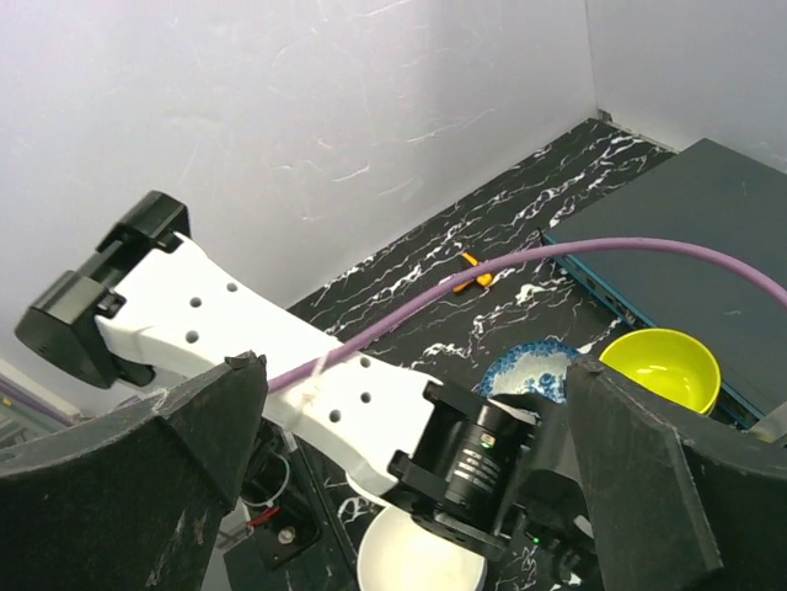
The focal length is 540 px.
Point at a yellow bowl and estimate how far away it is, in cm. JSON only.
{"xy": [658, 356], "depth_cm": 54.8}
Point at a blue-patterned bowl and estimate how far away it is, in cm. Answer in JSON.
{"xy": [528, 369], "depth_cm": 56.2}
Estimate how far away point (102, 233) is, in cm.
66.5
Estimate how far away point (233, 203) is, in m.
0.731
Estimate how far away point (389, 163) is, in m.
0.824
